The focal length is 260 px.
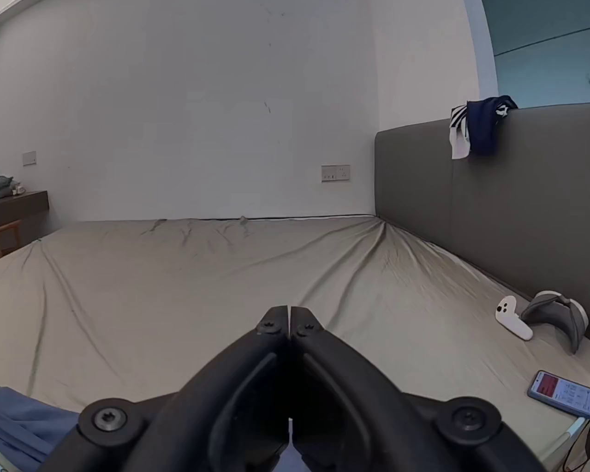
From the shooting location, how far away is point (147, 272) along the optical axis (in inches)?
31.14

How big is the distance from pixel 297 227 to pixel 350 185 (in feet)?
1.568

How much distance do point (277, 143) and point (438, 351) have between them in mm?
1292

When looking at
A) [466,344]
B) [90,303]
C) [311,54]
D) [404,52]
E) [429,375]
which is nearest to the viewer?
[429,375]

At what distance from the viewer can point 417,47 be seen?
0.908 metres

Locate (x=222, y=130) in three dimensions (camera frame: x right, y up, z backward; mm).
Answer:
(-414, 589, -1354)

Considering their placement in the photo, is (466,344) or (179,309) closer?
(466,344)

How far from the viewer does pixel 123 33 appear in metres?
1.056

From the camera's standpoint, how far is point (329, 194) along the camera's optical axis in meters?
1.548

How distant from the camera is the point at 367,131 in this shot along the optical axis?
146.0 cm

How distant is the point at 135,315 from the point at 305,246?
26.84 inches

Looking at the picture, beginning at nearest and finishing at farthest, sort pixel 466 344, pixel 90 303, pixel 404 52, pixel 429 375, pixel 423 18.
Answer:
pixel 429 375 < pixel 466 344 < pixel 90 303 < pixel 423 18 < pixel 404 52

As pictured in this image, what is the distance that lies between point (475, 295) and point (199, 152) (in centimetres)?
144.8

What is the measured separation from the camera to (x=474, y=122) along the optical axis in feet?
1.811

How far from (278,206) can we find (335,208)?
0.350 meters

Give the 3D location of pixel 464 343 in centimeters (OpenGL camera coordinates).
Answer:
(34.9, -23.5, -44.7)

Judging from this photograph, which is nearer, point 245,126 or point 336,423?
point 336,423

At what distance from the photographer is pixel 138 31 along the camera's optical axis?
1.071 meters

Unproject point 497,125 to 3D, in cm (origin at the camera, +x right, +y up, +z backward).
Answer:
(56.6, 28.2, -53.8)

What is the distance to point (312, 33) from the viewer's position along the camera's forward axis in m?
1.234

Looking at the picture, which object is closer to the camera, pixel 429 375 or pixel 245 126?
pixel 429 375

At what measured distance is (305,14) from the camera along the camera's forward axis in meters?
1.186

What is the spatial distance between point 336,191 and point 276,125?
1.736 ft
